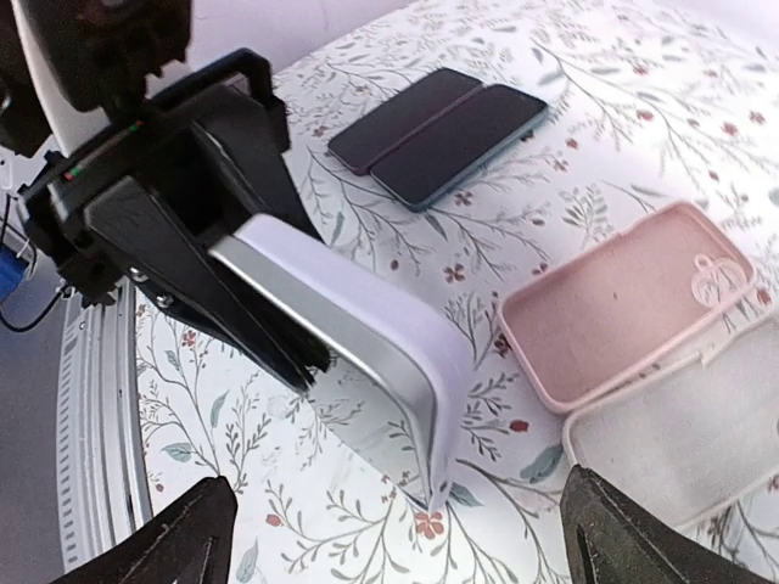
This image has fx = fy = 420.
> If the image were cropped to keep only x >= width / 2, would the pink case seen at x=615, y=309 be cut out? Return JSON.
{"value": "no"}
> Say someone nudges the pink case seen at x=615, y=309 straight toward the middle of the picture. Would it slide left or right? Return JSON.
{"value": "left"}
